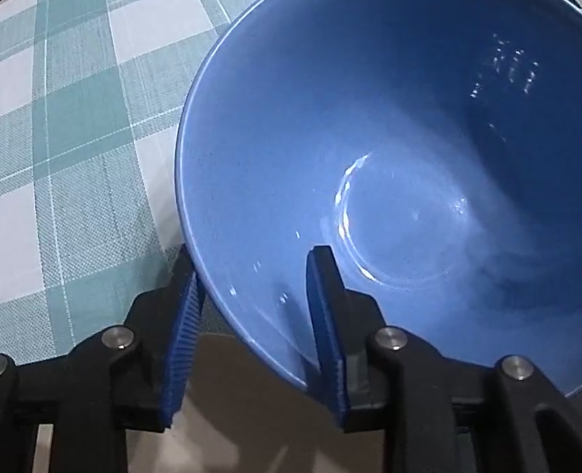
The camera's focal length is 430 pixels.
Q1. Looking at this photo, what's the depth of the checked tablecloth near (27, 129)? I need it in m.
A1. Roughly 0.289 meters

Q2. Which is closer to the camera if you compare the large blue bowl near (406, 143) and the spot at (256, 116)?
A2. The spot at (256, 116)

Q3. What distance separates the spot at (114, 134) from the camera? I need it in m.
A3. Roughly 0.283 meters

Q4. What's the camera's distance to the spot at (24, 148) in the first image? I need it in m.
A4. Roughly 0.282 meters

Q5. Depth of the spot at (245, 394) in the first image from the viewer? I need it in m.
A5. Roughly 0.210 meters

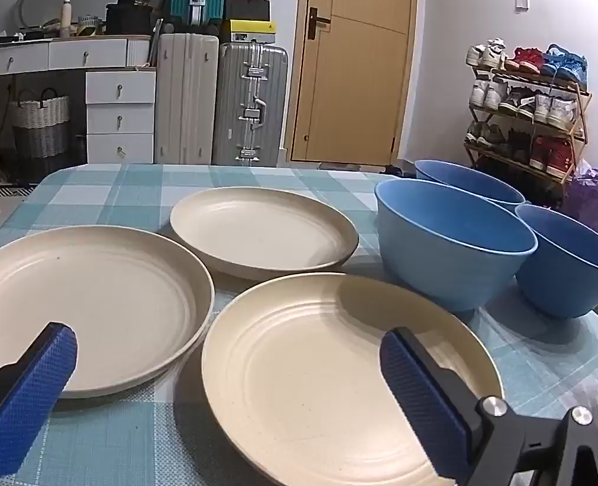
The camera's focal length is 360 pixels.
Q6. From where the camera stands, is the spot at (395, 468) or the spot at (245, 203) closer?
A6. The spot at (395, 468)

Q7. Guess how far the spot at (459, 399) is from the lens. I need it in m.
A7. Roughly 0.080 meters

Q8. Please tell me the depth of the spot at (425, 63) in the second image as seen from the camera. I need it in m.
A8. Roughly 2.768 meters

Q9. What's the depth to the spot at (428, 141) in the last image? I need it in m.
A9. Roughly 2.847 meters

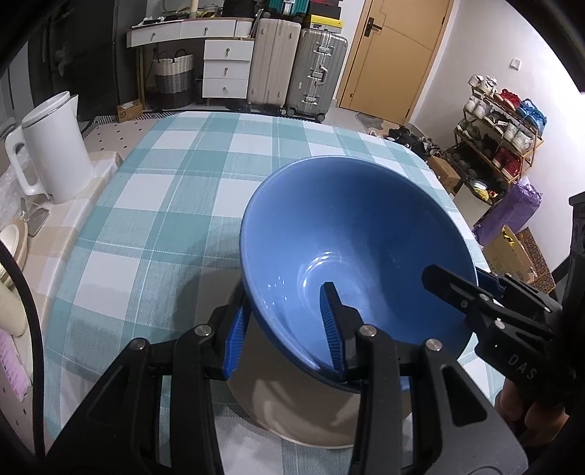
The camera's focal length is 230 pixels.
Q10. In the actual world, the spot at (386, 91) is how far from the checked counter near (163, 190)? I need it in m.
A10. Roughly 2.757 meters

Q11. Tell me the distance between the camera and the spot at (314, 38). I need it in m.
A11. Roughly 1.292 meters

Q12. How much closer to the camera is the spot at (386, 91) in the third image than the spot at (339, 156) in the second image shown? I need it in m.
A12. 0.798 meters

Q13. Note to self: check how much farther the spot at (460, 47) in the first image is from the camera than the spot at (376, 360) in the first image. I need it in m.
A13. Roughly 0.095 meters

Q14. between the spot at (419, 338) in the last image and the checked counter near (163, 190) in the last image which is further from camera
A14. The checked counter near (163, 190) in the last image

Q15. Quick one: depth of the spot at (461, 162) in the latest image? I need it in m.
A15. Roughly 1.454 meters

